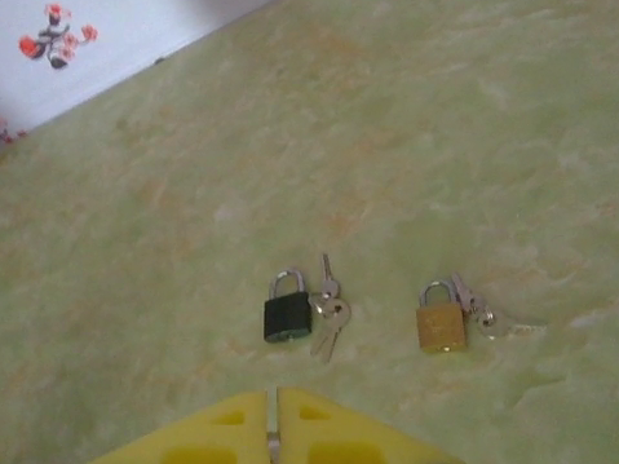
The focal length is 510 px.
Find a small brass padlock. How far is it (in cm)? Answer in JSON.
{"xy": [441, 325], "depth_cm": 27.6}
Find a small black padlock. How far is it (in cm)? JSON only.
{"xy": [288, 314], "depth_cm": 32.9}
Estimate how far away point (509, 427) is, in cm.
24.0
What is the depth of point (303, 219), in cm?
38.5
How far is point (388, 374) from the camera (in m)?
0.285
